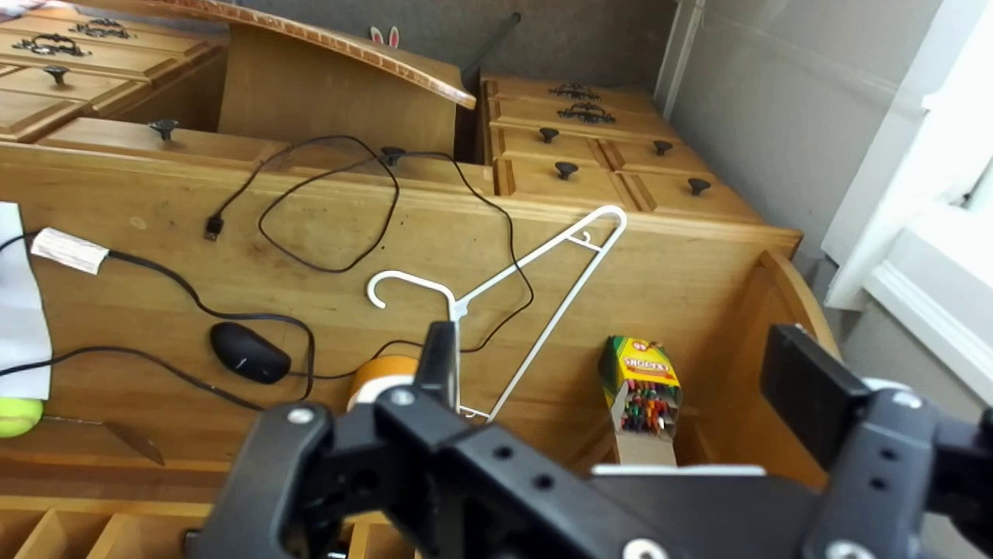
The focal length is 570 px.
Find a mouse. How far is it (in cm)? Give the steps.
Location: (246, 352)
Endpoints: (210, 330), (283, 376)
Size in pixels = √((283 − 210)² + (376 − 330)²) = 86 px
Actual size ≈ 10.5 cm
Depth = focal length × actual size ÷ size in pixels = 570 × 10.5 ÷ 86 = 69.6 cm
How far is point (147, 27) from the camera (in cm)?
116.8
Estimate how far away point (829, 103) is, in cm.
71.6
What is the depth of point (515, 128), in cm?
95.3
